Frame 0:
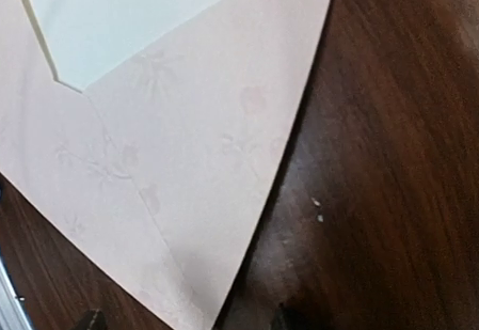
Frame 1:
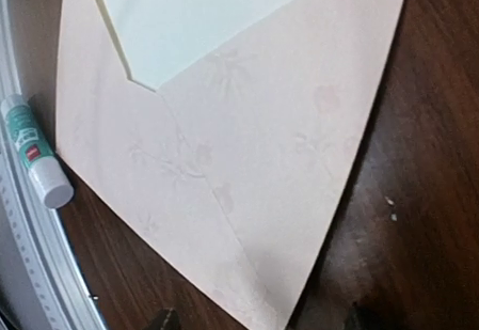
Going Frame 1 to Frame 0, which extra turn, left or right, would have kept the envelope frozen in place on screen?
left
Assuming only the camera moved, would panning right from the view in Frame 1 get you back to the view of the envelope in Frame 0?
yes
